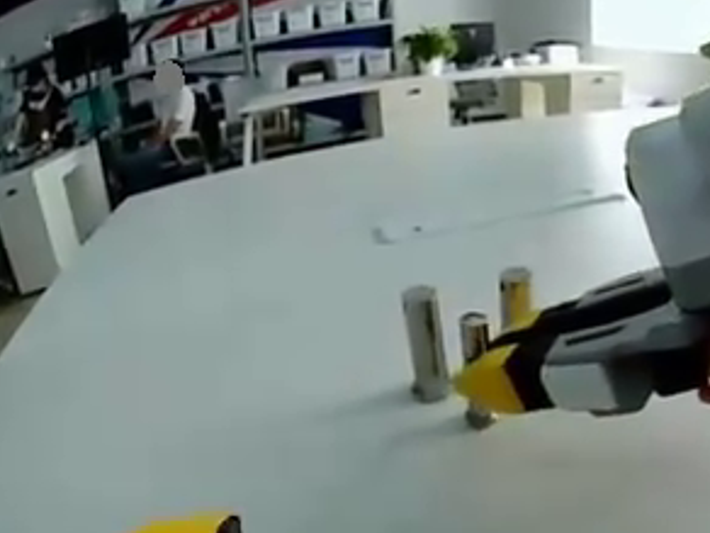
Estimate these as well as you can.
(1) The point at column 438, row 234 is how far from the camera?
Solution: 527 mm
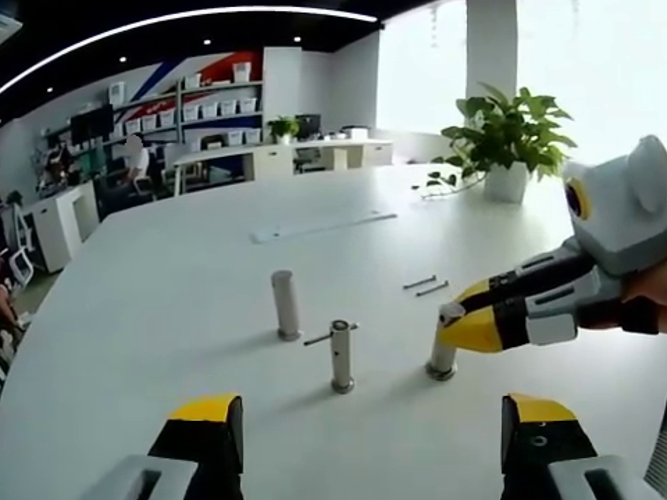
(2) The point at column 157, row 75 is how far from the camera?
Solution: 3881 mm
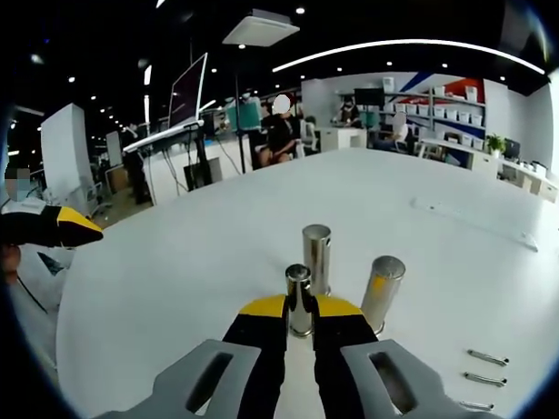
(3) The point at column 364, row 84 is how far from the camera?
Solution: 4253 mm
